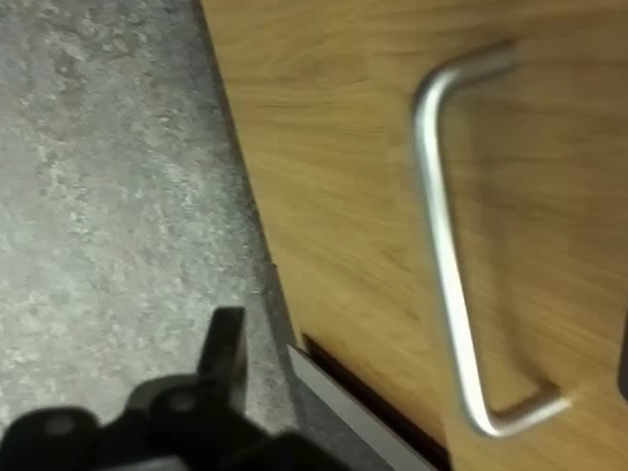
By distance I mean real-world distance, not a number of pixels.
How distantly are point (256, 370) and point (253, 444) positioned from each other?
0.91 m

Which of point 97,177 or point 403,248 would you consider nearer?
point 403,248

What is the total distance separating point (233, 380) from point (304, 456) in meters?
0.04

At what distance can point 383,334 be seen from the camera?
2.069ft

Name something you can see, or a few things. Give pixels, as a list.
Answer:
- silver bar handle (454, 270)

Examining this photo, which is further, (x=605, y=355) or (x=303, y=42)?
(x=303, y=42)

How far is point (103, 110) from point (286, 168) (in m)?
0.27

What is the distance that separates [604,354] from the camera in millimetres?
196

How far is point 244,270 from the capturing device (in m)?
0.95

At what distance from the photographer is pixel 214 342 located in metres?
0.14

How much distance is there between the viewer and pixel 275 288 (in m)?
0.97

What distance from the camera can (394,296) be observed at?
1.902 ft

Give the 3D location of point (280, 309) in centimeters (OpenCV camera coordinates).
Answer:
(-4.7, 10.5, 98.5)

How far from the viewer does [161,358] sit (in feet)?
3.05

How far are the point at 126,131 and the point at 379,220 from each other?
423 mm

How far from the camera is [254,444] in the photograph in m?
0.10

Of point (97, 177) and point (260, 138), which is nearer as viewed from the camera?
point (260, 138)

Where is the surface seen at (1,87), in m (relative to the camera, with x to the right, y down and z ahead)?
(-0.353, -0.167, 0.782)
